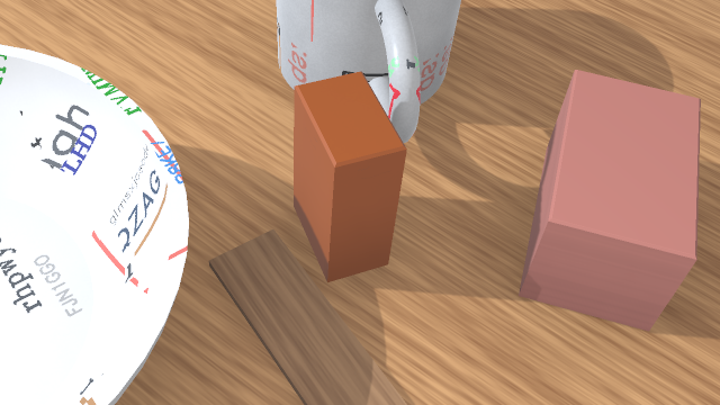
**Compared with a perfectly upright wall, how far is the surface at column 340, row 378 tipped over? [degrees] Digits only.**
90

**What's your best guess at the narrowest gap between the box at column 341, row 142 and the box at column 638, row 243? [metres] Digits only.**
0.043

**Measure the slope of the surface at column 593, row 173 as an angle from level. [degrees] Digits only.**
0

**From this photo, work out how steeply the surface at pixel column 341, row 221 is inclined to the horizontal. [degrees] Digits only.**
90

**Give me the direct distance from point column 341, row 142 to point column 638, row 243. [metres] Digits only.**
0.089

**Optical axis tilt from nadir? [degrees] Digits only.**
39

